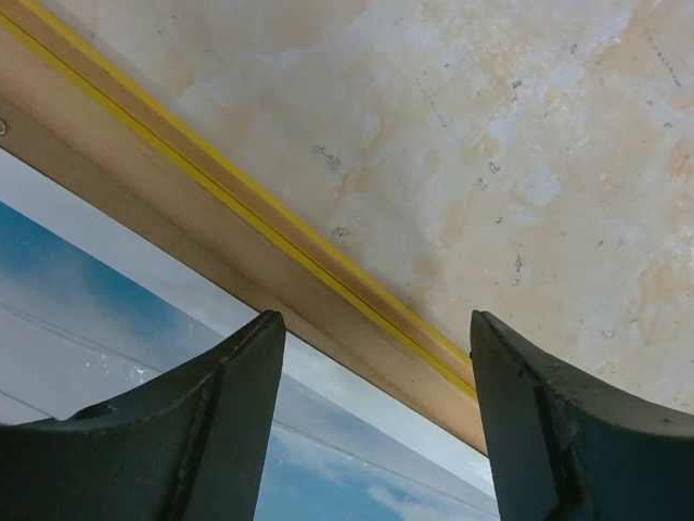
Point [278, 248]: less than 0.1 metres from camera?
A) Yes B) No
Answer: B
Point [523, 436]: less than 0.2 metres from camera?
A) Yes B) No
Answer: A
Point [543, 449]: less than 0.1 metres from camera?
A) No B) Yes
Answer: B
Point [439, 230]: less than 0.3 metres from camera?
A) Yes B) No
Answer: A
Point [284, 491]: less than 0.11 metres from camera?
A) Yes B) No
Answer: B
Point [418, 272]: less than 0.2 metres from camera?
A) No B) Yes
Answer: B
